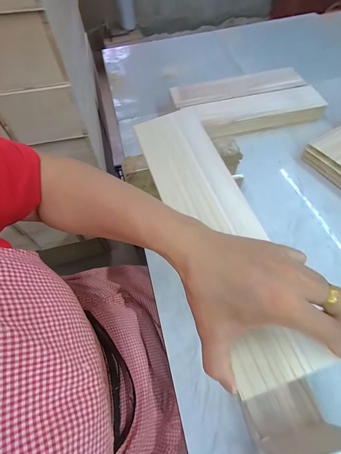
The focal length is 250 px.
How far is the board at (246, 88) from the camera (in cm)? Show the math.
Opposite edges: (171, 98), (299, 75)
True span ~ 33.5 cm
Span in the image = sqrt((299 - 171)**2 + (98 - 75)**2) = 130 px
Depth = focal length * true span / span in the image = 250 * 33.5 / 130 = 64.4 cm
